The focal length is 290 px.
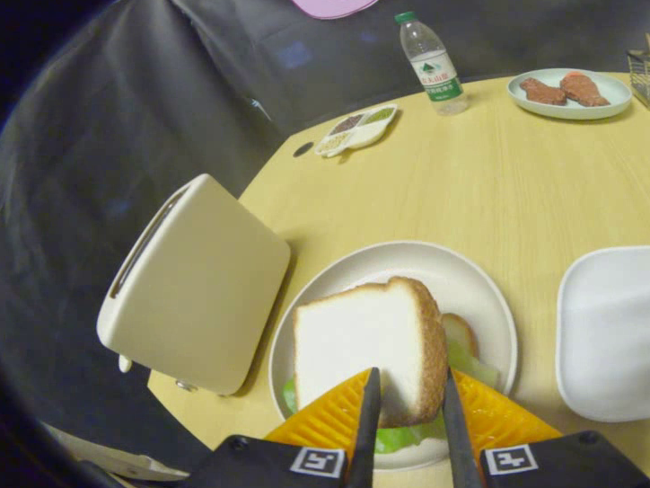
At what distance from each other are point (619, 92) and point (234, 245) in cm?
59.8

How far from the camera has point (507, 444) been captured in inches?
2.27

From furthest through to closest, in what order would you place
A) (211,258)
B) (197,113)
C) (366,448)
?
(197,113) > (211,258) > (366,448)

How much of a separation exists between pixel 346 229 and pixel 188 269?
194 millimetres

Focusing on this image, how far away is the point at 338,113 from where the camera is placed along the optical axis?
770mm

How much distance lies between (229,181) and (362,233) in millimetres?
637

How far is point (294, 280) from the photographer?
35.3cm

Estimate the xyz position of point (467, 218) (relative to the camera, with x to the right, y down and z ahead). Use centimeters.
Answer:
(14.0, -3.1, 26.8)

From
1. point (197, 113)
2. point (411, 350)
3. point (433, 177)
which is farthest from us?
point (197, 113)

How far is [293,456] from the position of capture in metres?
0.064

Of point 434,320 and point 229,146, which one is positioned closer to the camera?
point 434,320

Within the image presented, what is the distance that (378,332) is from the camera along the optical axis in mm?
144

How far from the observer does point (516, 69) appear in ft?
1.481

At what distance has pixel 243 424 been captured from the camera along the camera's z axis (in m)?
0.251

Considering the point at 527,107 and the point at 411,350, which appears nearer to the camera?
the point at 411,350

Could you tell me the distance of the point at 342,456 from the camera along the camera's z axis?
6.3 cm

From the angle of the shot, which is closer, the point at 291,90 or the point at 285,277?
the point at 285,277

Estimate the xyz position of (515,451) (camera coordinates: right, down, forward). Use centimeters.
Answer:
(4.7, 6.8, 4.9)

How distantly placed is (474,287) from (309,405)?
0.549 ft

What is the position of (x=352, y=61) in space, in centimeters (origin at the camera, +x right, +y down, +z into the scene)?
(2.4, -53.2, 61.7)

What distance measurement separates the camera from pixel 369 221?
0.347 m

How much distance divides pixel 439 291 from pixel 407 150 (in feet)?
0.927

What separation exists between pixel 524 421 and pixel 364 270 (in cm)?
22.4
